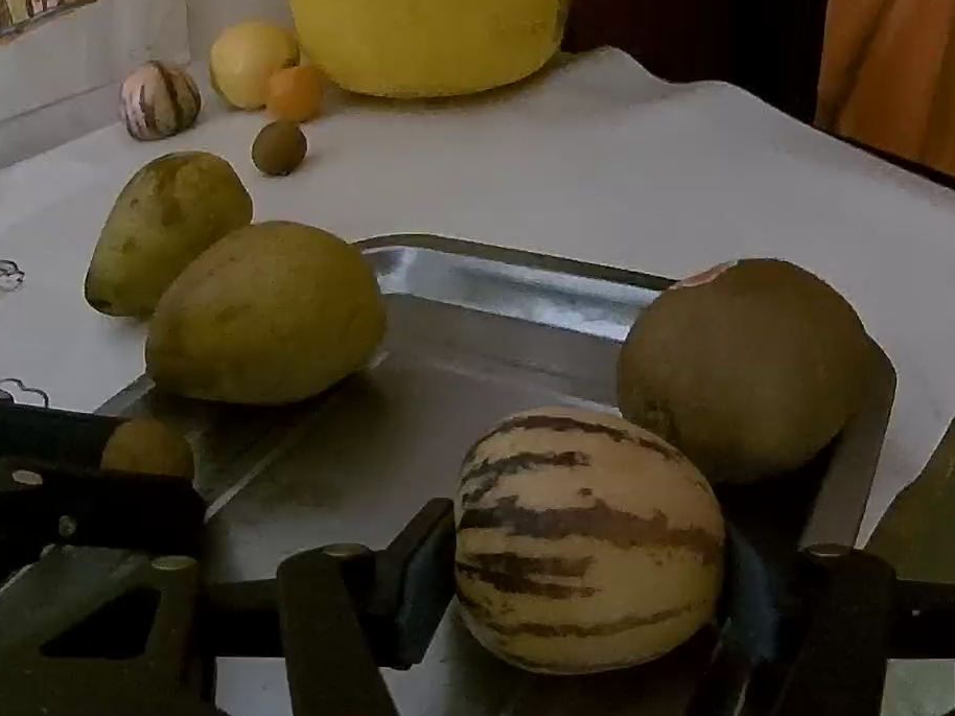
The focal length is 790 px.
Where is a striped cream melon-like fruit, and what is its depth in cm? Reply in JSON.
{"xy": [587, 540], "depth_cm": 10.7}
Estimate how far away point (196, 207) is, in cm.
25.3
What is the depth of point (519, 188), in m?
0.353
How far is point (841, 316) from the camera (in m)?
0.175
